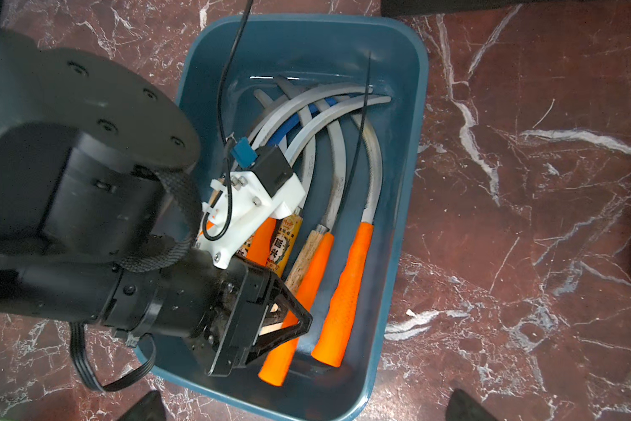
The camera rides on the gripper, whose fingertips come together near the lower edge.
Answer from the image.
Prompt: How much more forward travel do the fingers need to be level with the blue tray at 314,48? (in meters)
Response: 0.304 meters.

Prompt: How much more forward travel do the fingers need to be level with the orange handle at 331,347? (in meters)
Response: 0.156 meters.

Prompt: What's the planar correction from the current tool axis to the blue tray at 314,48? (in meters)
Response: Right by 0.010 meters / up by 0.127 meters.

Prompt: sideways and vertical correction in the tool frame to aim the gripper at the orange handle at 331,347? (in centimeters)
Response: Right by 2.7 centimeters / down by 13.4 centimeters.

